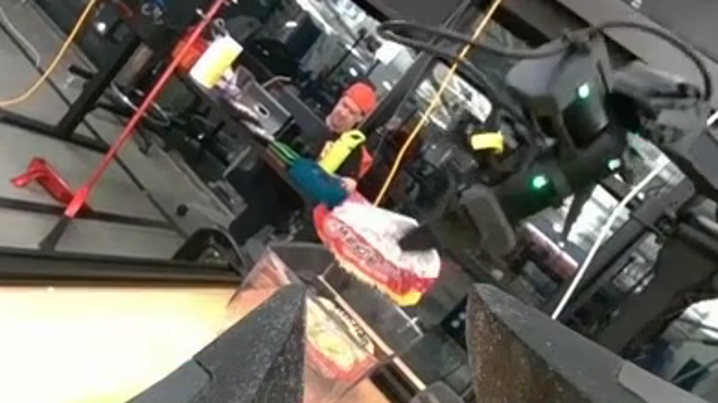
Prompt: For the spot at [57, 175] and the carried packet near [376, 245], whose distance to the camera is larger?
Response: I'd go with the spot at [57, 175].

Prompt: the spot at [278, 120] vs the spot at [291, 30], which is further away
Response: It would be the spot at [291, 30].

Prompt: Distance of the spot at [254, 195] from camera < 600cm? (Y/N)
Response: Y

